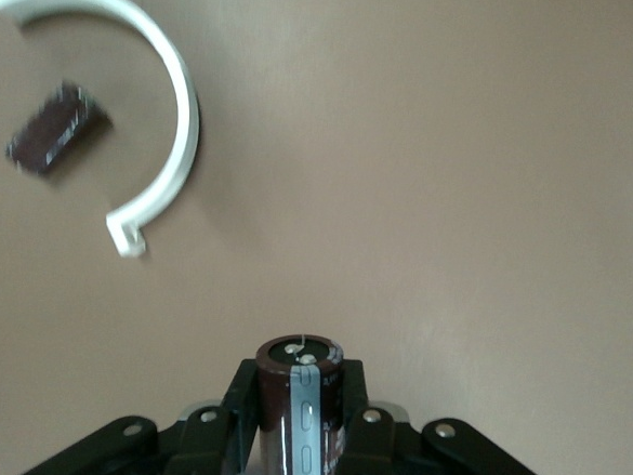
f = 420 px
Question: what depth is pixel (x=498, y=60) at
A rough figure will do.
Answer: 12 inches.

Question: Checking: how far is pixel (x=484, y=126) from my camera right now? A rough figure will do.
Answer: 12 inches.

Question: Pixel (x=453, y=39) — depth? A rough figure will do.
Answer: 12 inches.

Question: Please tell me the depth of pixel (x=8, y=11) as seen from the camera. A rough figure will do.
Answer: 11 inches.

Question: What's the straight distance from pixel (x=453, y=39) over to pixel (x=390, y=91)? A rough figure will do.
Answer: 2 inches.

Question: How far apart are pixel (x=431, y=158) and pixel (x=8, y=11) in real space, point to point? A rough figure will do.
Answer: 12 inches.

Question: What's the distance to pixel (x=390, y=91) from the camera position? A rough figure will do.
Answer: 12 inches.

